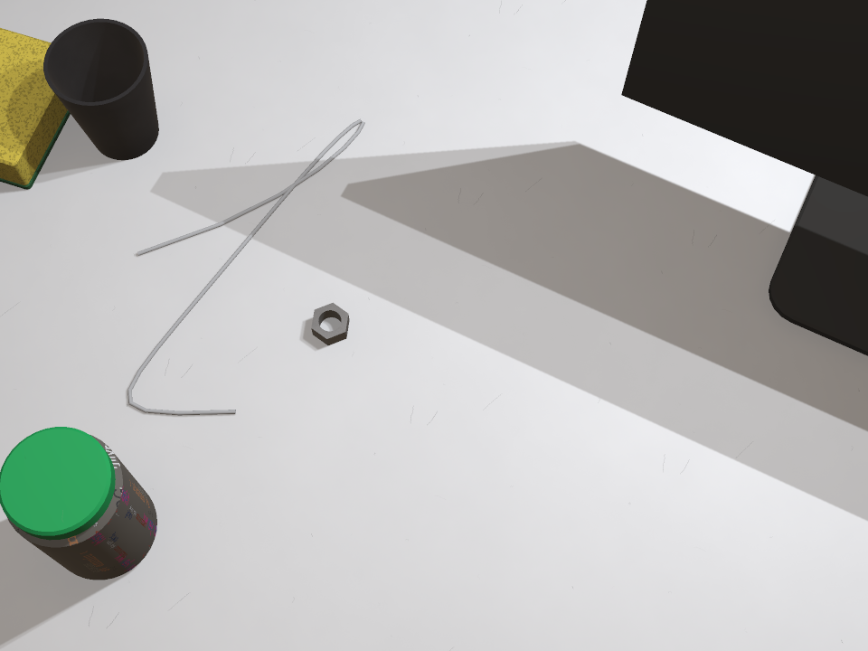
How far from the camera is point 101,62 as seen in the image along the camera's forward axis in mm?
929

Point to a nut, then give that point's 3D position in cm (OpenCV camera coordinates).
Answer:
[325, 315], at (-8.1, -0.8, 89.9)

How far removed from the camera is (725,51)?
803 millimetres

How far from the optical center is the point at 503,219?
94.0 cm

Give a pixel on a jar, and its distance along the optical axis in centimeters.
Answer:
[77, 503], 71.8 centimeters

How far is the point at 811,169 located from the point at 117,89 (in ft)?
1.763

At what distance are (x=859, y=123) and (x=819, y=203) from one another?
139 millimetres

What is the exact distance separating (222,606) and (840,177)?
1.738ft

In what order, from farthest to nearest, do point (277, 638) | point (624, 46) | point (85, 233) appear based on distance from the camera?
point (624, 46)
point (85, 233)
point (277, 638)

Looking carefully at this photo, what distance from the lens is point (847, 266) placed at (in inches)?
36.04

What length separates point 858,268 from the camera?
0.915m

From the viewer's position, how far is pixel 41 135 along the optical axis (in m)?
0.935

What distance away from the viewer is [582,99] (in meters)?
0.983

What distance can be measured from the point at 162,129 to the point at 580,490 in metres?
0.439

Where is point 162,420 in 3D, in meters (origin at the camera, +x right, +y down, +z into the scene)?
(-0.197, 0.069, 0.874)

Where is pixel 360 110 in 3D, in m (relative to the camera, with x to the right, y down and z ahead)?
(-0.060, -0.174, 0.977)

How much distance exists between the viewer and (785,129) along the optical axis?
0.845 m

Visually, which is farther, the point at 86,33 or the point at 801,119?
the point at 86,33

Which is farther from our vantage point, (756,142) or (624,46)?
(624,46)
